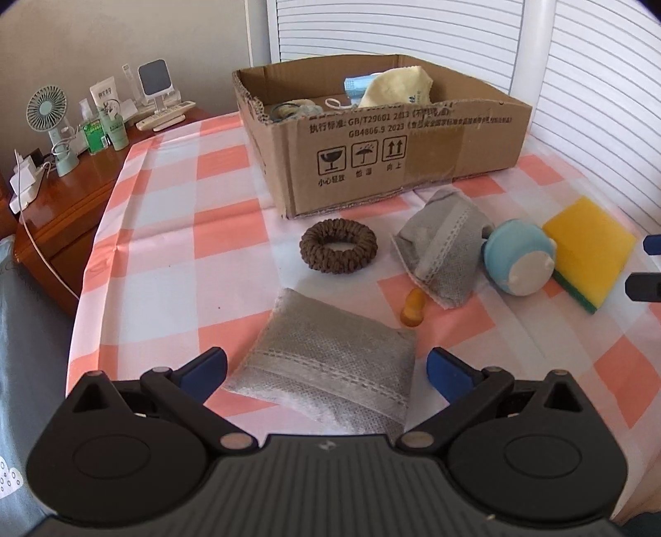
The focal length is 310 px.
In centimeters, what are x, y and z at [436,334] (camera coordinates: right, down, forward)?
(5.9, 3.2, 16.2)

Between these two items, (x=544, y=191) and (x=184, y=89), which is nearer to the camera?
(x=544, y=191)

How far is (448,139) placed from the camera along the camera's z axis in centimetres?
21.3

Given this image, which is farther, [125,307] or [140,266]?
[140,266]

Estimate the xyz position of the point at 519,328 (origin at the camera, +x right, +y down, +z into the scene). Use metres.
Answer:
(0.115, 0.031, 0.158)

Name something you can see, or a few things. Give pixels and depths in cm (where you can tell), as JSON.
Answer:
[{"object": "grey fabric pouch", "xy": [331, 355], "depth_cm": 13.7}, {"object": "small fan", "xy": [46, 112]}, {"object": "brown scrunchie", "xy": [339, 247]}, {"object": "wooden nightstand", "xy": [74, 198], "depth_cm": 37.8}]

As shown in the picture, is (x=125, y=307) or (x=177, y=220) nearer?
(x=125, y=307)

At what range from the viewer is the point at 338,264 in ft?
0.596

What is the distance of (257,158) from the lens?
0.275 meters

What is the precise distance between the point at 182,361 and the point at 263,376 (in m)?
0.055

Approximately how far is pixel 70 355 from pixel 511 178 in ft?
1.365

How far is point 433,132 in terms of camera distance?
20.4 cm

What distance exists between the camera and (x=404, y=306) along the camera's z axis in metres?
0.175

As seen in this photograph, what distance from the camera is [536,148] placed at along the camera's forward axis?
0.316m

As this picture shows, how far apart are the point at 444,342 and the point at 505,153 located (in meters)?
0.210

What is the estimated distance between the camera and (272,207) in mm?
235

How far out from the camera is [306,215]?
222mm

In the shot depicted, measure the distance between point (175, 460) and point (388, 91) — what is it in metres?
0.327
